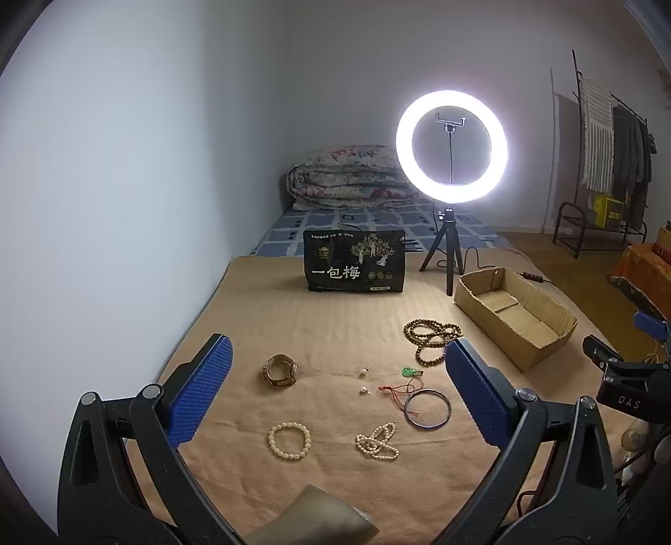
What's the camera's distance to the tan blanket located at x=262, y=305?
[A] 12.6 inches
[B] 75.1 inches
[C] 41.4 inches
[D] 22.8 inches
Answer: D
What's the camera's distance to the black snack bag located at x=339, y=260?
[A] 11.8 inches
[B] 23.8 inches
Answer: B
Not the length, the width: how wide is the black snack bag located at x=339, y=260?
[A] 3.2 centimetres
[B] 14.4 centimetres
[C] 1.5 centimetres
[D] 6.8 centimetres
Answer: B
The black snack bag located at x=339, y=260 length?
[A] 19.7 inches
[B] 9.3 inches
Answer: B
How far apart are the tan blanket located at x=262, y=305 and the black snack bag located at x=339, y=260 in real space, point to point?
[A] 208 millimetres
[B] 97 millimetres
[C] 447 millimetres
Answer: A
